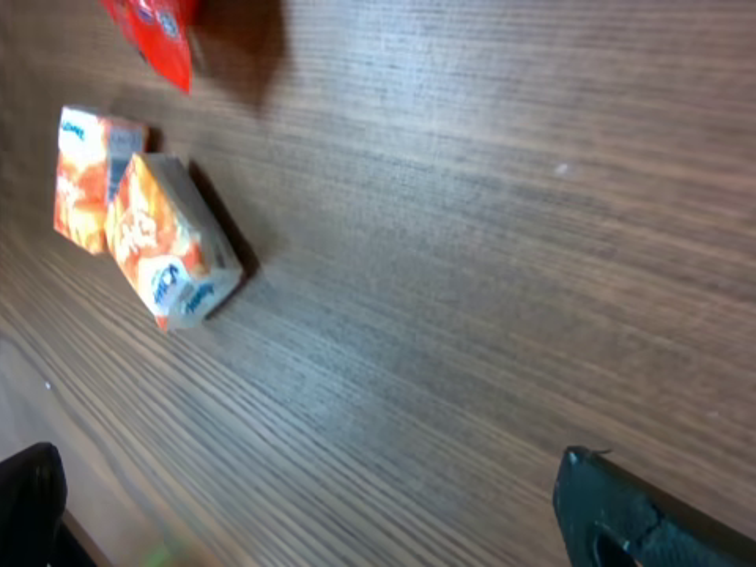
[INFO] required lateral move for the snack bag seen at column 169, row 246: Left
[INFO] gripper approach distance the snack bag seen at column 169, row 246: 0.141 meters
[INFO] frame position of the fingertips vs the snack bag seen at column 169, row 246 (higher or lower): Lower
